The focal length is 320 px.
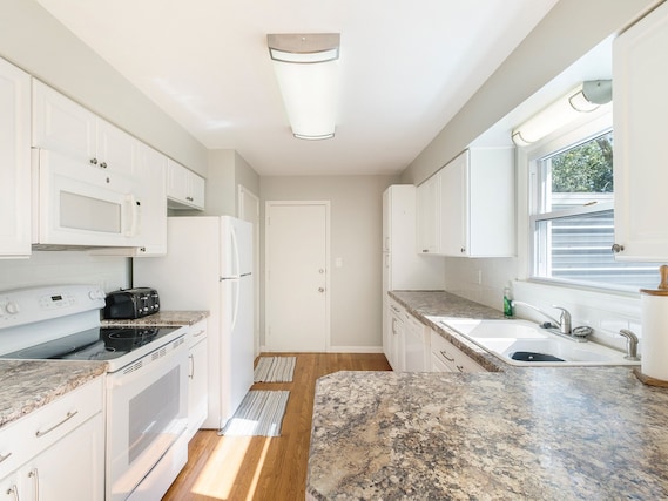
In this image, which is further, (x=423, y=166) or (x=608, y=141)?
(x=423, y=166)

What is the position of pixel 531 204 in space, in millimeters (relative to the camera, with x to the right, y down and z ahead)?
(1339, -314, 2269)

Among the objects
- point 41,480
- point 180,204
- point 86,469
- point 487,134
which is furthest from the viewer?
point 180,204

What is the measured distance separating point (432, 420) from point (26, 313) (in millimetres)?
1864

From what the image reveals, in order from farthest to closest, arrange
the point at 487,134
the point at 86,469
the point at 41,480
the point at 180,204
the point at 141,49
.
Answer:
the point at 180,204
the point at 487,134
the point at 141,49
the point at 86,469
the point at 41,480

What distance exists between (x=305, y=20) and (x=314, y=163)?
7.58 ft

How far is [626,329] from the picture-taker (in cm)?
148

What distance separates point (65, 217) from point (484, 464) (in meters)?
1.78

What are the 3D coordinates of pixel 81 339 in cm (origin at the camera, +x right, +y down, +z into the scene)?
(-140, 49, 172)

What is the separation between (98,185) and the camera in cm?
160

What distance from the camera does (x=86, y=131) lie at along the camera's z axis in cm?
156

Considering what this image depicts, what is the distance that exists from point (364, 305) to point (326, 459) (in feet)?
12.2

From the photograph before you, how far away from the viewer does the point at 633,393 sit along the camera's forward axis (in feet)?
3.45

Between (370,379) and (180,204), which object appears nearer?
(370,379)

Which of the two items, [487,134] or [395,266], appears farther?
[395,266]

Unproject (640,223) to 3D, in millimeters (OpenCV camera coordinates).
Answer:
(886, -79, 980)

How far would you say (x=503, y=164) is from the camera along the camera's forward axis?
93.0 inches

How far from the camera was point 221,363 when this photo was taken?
250 centimetres

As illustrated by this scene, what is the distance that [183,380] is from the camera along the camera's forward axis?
80.2 inches

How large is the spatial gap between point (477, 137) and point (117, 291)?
265cm

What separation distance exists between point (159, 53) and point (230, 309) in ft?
5.73

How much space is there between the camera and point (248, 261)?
3.05 m

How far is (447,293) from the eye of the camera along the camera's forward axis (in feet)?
11.2
